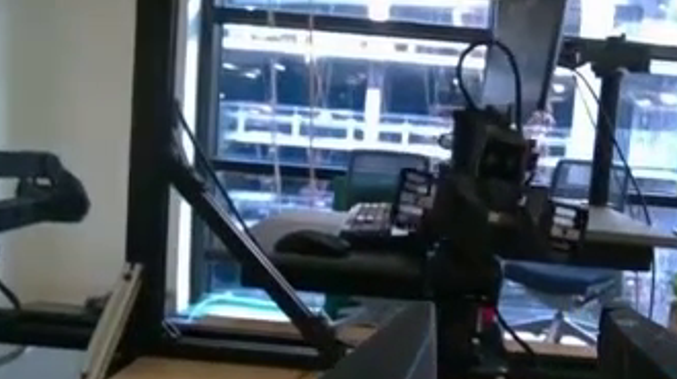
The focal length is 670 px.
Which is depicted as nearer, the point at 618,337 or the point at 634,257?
the point at 618,337

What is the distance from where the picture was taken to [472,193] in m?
0.579

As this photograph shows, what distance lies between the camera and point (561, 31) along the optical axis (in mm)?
1171

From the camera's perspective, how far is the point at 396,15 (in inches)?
135.90

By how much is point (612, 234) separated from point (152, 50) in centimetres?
72.0

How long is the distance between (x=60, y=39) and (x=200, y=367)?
2.945 metres

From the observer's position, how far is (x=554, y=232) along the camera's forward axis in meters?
0.588

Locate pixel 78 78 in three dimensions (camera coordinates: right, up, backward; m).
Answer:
(-1.199, 0.518, -3.409)

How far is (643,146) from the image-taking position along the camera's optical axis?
3.300m

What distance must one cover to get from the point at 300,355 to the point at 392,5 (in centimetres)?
292.3

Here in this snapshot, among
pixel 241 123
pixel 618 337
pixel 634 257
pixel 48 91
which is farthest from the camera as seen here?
pixel 241 123

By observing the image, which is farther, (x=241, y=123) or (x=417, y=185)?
(x=241, y=123)

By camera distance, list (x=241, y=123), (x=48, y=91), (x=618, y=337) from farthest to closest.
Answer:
(x=241, y=123) → (x=48, y=91) → (x=618, y=337)

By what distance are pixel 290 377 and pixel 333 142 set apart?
9.489ft

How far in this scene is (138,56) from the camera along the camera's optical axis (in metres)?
0.748

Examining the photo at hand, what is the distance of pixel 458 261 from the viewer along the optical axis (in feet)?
2.393

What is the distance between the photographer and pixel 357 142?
3.569 metres

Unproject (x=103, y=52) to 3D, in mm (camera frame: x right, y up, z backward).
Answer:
(-1083, 644, -3392)

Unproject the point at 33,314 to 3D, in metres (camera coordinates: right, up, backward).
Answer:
(-0.359, -0.152, -0.864)

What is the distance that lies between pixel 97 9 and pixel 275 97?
90.9cm

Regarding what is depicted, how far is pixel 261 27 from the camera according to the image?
11.832ft

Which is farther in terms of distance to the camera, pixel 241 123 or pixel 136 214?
pixel 241 123

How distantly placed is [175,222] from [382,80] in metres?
2.831
